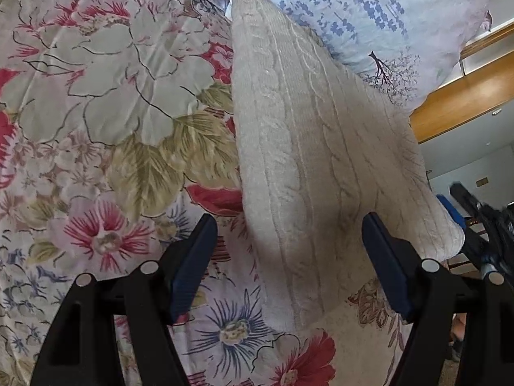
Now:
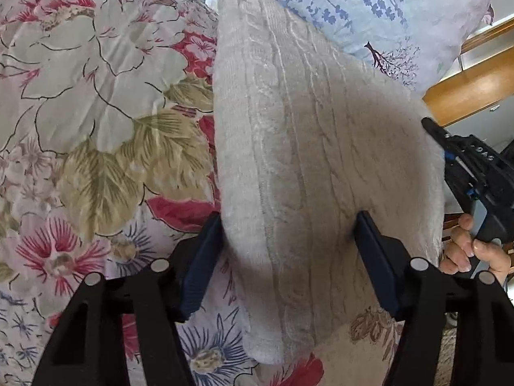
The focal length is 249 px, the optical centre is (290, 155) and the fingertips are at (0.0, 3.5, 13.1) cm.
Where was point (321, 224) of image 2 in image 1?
[322, 201]
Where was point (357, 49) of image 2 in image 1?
[361, 58]
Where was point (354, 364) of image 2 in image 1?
[362, 347]
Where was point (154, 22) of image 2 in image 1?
[184, 33]
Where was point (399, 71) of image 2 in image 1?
[401, 78]
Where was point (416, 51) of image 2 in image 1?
[416, 59]
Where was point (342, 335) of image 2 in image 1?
[351, 317]
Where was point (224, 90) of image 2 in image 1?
[238, 94]
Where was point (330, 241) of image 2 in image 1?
[333, 215]
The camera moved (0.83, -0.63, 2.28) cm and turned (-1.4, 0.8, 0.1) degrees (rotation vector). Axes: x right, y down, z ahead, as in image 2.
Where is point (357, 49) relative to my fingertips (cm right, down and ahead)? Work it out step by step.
Match in image 1: (361, 58)
Lens distortion: too large to triangulate
Depth ≈ 23.9 cm
Right of the camera ≈ 7.1 cm
Down from the camera ≈ -11.2 cm
Offset = (right, down, depth) - fingertips = (7.1, -11.2, 23.9) - (0.0, 3.5, 13.1) = (7.1, -14.7, 10.8) cm
Between the fingers? no
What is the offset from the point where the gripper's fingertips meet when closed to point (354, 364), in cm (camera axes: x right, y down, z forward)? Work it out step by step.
Match in image 1: (362, 347)
Lens distortion: too large to triangulate
Depth ≈ 13.9 cm
Right of the camera ≈ 5.1 cm
Down from the camera ≈ 16.4 cm
Offset = (right, down, depth) - fingertips = (5.1, 16.4, 13.9) - (0.0, 3.5, 13.1) = (5.1, 12.9, 0.8) cm
Between the fingers? no
